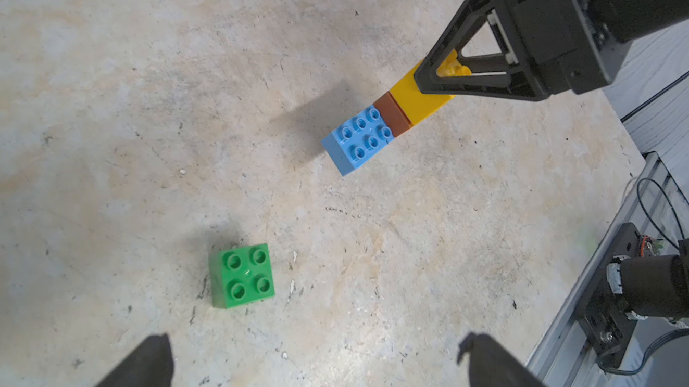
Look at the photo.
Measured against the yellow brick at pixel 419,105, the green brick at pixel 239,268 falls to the left in the image.
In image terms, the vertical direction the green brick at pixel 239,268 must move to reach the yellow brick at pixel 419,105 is up.
